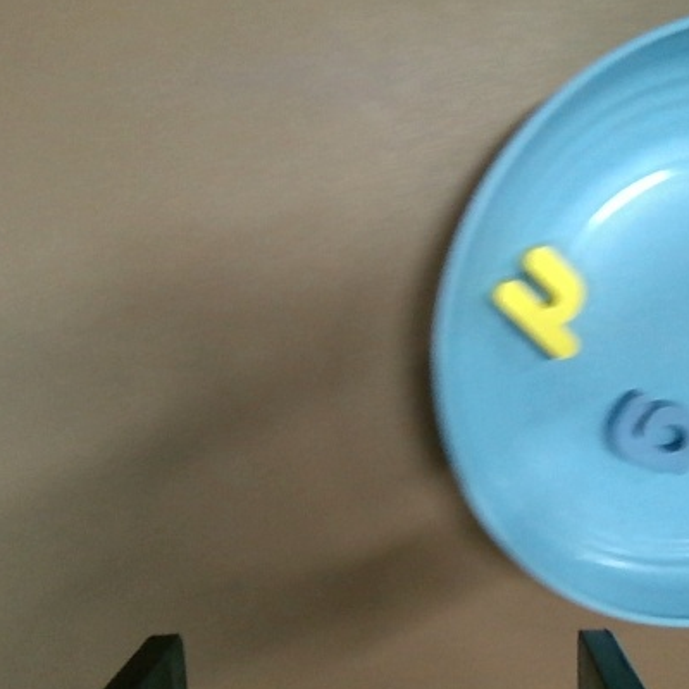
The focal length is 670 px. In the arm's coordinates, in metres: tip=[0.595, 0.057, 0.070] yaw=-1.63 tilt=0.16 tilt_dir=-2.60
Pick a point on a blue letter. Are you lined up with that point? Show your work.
Blue letter: at (657, 431)
Spot straight below the gripper: (375, 516)
Offset right in the image ~ 0.097 m
Offset up in the image ~ 0.031 m
Image right, in the arm's axes = (cos(yaw), sin(yaw)) = (cos(-1.63), sin(-1.63)) = (-0.059, -0.998)
Image up, in the arm's axes = (-sin(yaw), cos(yaw)) = (0.998, -0.059)
Move = offset right * image right + offset up * image up = 0.097 * (-0.059, -0.998) + 0.031 * (0.998, -0.059) = (0.025, -0.099) m
Goal = tip + move = (0.595, 0.057) + (0.025, -0.099) = (0.620, -0.042) m
Distance to move = sqrt(0.025**2 + (-0.099)**2) = 0.102 m
Lined up (within 0.02 m)? 0.102 >= 0.02, so no
